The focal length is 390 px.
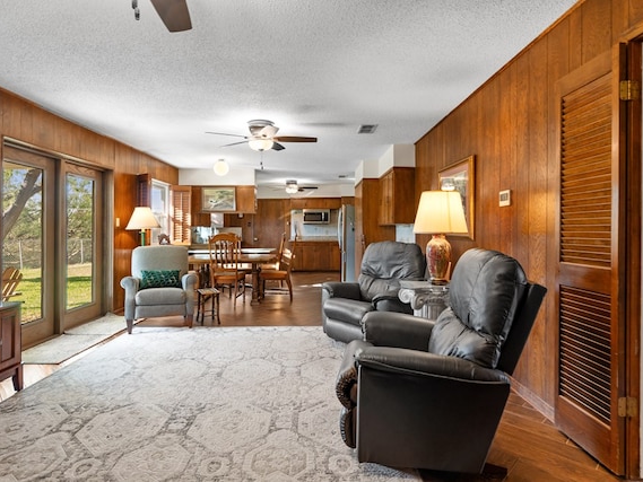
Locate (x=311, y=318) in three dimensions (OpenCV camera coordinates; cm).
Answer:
(-14, 107, 533)

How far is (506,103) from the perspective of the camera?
315 centimetres

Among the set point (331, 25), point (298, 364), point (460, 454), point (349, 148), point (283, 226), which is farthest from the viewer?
point (283, 226)

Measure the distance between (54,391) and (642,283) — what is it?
380 cm

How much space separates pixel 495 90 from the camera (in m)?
3.34

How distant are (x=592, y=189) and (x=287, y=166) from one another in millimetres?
6282

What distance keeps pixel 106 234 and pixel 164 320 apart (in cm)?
150

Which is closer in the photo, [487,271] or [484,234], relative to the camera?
[487,271]

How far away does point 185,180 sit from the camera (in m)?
8.35

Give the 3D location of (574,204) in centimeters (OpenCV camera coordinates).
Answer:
(147, -21, 226)

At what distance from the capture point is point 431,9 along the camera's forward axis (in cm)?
233

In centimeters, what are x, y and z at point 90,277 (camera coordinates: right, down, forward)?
(-316, 49, 536)

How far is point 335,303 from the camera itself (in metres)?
3.94

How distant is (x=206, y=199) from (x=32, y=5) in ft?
20.4

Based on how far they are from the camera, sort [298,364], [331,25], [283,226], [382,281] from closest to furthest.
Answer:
[331,25], [298,364], [382,281], [283,226]

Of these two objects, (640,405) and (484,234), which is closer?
(640,405)

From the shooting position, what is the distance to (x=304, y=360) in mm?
3600

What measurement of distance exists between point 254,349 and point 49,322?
8.33 feet

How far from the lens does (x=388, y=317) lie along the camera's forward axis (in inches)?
98.6

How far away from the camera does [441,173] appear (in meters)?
4.72

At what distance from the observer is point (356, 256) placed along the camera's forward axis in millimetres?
7700

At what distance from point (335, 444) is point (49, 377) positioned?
2520 millimetres

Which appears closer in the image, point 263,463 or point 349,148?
point 263,463
